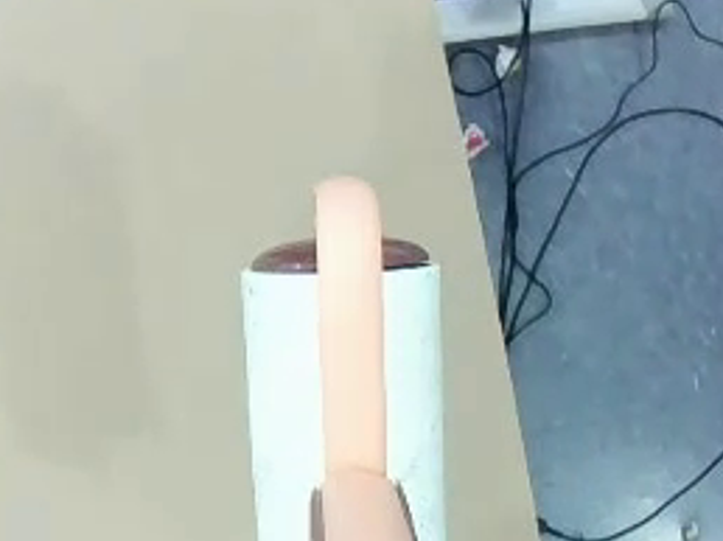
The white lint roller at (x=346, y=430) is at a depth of 18.2 centimeters.
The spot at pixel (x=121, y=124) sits 40.2 centimeters from the camera.
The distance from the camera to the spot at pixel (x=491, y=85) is 130.0 centimeters.
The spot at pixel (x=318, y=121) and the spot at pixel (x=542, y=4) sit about 94.9 centimeters from each other.
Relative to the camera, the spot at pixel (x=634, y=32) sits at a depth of 131.8 centimeters.
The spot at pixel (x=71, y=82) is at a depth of 40.2 centimeters.
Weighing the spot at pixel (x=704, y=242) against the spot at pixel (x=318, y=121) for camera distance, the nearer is the spot at pixel (x=318, y=121).
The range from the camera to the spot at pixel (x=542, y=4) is 127.5 centimeters.
